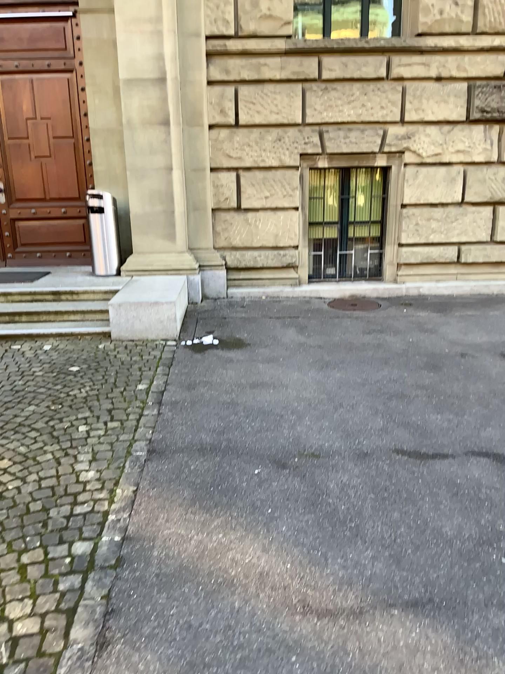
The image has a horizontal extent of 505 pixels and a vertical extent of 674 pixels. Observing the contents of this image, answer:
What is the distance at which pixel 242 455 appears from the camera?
3.34 metres

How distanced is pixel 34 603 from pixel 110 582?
0.98 ft

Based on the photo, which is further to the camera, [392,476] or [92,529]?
[392,476]

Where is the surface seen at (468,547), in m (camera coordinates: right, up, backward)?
(0.98, -0.98, -2.51)

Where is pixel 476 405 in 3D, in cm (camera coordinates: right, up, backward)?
(160, -54, -397)

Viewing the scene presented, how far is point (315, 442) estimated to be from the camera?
11.4 feet

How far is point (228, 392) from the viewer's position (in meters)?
4.23

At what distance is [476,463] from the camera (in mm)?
3205

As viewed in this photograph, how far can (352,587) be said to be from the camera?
228 cm

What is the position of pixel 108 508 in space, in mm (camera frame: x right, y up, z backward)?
(-730, -906, -2828)

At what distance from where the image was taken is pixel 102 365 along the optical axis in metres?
4.72

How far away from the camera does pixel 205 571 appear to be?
237 cm

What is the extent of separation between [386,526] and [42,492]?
1792 millimetres

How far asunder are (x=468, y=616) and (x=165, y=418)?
2.25 metres

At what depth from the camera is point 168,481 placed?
120 inches

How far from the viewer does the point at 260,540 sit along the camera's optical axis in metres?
2.57

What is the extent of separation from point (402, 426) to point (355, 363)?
1125mm

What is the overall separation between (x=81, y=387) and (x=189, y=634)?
2638mm

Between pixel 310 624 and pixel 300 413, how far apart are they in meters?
1.88
